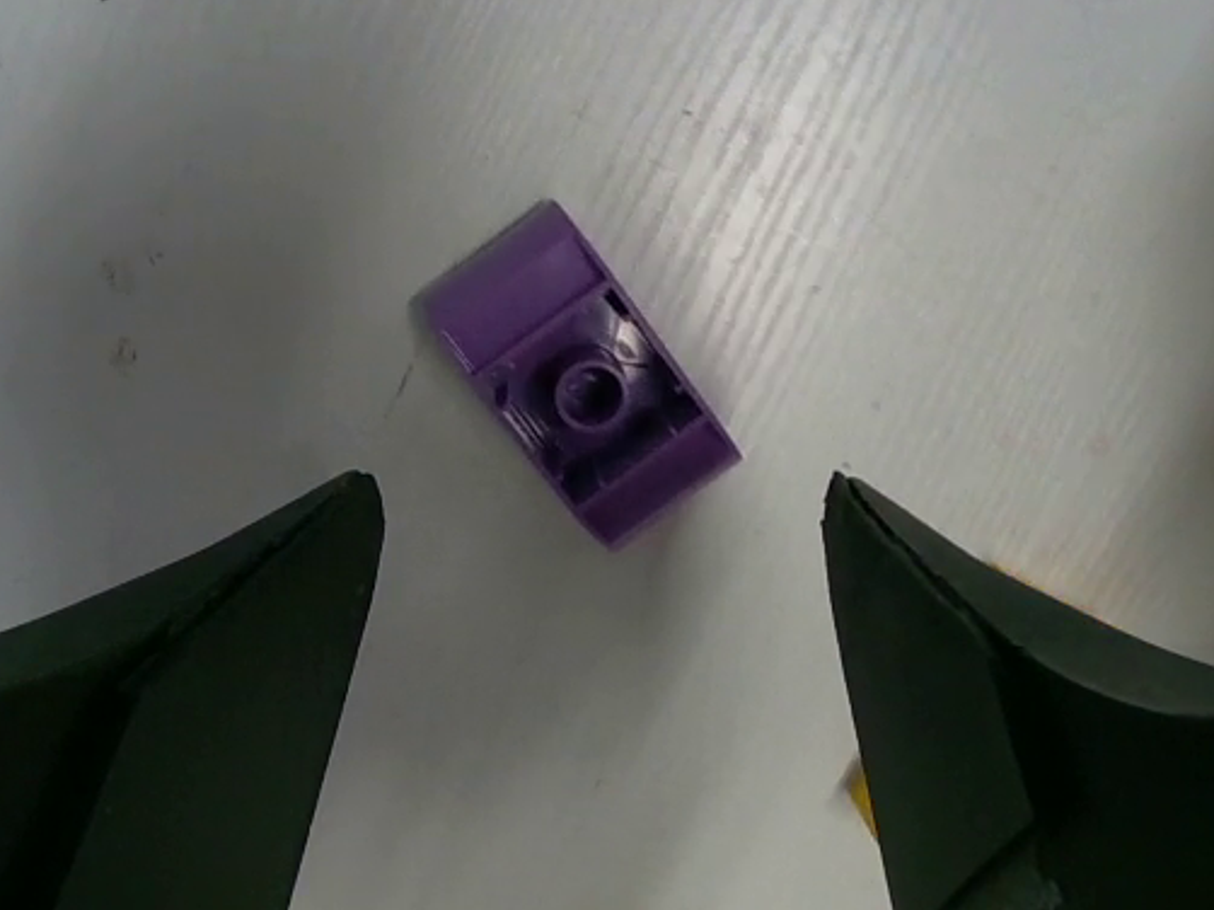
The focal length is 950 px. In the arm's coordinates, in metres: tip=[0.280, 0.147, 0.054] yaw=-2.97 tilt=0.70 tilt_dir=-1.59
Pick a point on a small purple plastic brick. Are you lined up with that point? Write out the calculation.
Small purple plastic brick: pixel (584, 381)
Going straight down, the gripper lands at: (585, 453)
Error right in the image ≈ -0.001 m
Error up in the image ≈ 0.013 m
Image right, in the arm's axes = (cos(yaw), sin(yaw)) = (cos(-2.97), sin(-2.97)) = (-0.985, -0.171)
Image up, in the arm's axes = (-sin(yaw), cos(yaw)) = (0.171, -0.985)
Move = error right × image right + error up × image up = -0.001 × (-0.985, -0.171) + 0.013 × (0.171, -0.985) = (0.003, -0.013) m
Target = tip + move = (0.280, 0.147) + (0.003, -0.013) = (0.283, 0.134) m
Distance to move = √(0.003² + (-0.013)²) = 0.013 m
Lined up (within 0.02 m)? 0.013 < 0.02, so yes
